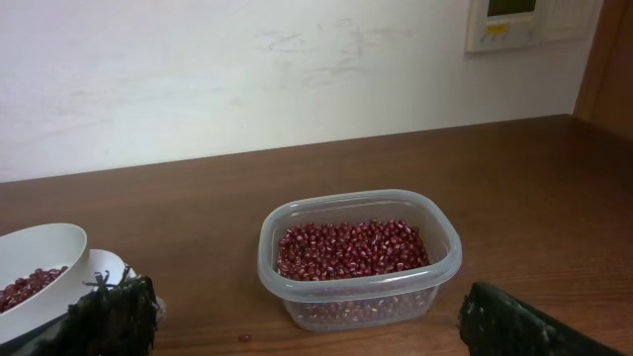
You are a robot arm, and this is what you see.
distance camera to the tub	29.6 cm
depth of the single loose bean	27.5 cm
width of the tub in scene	15.5 cm
